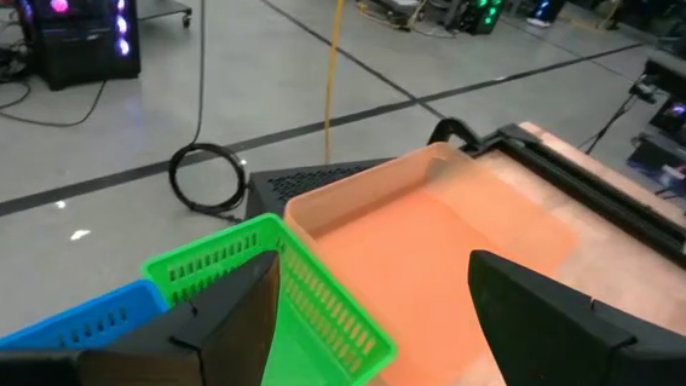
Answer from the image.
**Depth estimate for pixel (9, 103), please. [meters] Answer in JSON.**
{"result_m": 1.70}

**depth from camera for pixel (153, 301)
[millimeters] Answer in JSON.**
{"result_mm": 245}

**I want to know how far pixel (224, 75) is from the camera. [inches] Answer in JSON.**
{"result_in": 93}

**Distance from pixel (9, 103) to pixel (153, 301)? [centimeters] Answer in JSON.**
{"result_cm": 205}

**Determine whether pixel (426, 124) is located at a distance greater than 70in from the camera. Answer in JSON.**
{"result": true}

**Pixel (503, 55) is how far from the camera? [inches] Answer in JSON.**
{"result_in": 155}

